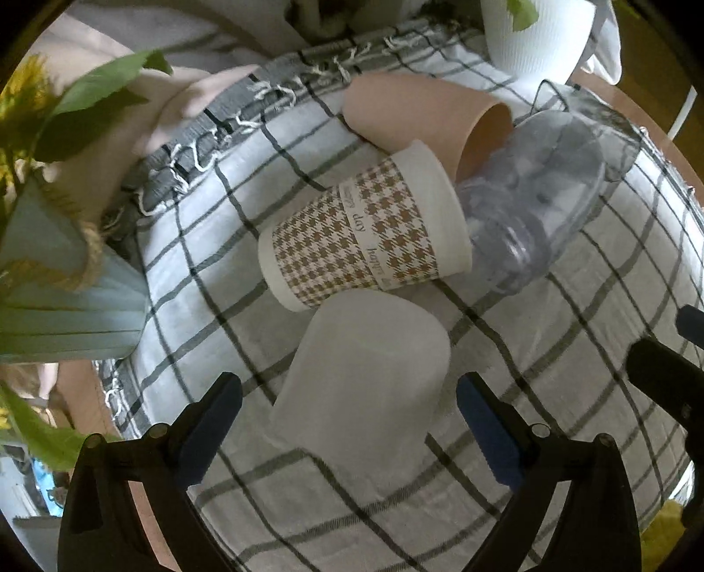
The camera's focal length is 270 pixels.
### Find the depth of the spot at pixel x=351, y=141.
A. 19.7 cm
B. 66.7 cm
C. 36.3 cm
D. 10.7 cm
A

### how far away is the spot at pixel x=427, y=84 from the spot at pixel x=362, y=228
A. 5.8 cm
B. 20.8 cm
C. 11.0 cm
C

### please estimate depth for the spot at pixel x=362, y=228
A. 10.7 cm
B. 20.4 cm
A

### If I'm looking through this camera, how far away is the spot at pixel x=370, y=66?
A. 10.7 cm
B. 15.6 cm
C. 22.6 cm
C

